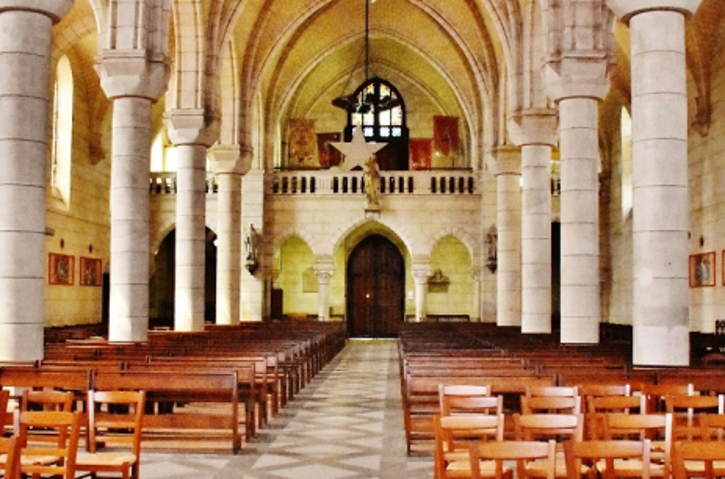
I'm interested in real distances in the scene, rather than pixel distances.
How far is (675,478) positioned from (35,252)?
8020 millimetres

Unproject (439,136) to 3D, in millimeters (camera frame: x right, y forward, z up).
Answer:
(2956, 32966, 3937)

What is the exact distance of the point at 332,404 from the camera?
12886 mm

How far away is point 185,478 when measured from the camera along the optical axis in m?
7.60

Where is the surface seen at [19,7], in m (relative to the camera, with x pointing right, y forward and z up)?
(-3.94, 10.05, 2.67)

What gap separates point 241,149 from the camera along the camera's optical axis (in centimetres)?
2420

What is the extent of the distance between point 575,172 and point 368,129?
2077cm

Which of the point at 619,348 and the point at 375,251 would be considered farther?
the point at 375,251

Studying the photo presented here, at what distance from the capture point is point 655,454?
521 centimetres

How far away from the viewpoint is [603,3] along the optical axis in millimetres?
14162

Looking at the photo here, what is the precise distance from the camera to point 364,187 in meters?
29.8

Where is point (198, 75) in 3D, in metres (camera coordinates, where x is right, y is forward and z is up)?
(-3.69, 19.51, 3.68)

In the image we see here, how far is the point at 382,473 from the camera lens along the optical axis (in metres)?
7.79

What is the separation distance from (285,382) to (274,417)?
1.87m

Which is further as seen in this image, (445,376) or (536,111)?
(536,111)

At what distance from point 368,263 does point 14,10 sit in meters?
24.3

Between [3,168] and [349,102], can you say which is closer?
[3,168]

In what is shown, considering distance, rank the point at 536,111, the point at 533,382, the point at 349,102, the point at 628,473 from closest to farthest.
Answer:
the point at 628,473
the point at 533,382
the point at 536,111
the point at 349,102

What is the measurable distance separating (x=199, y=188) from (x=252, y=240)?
921cm

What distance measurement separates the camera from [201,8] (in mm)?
19783

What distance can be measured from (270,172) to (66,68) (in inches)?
304

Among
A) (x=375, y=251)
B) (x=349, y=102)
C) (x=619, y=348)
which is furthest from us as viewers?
(x=375, y=251)

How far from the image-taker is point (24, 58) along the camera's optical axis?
10.0 metres
